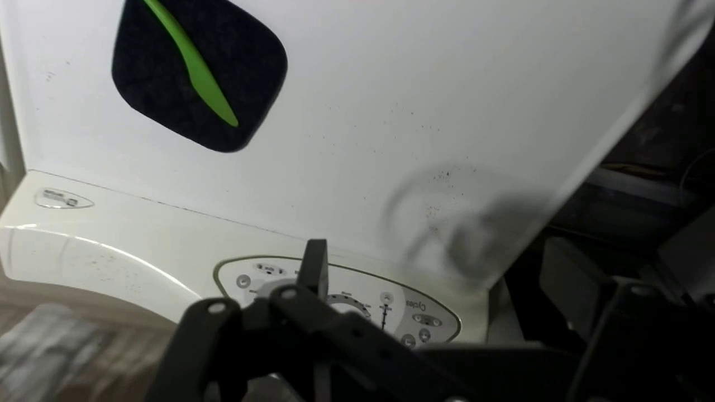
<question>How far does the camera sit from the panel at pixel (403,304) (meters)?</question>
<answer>0.593 m.</answer>
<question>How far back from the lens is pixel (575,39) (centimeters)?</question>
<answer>42.2 cm.</answer>
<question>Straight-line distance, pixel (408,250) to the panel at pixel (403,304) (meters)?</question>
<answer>0.078 m.</answer>
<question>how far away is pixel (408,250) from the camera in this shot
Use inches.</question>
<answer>23.7 in.</answer>
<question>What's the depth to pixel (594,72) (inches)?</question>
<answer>17.3 in.</answer>
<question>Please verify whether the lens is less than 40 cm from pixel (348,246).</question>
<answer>No.</answer>
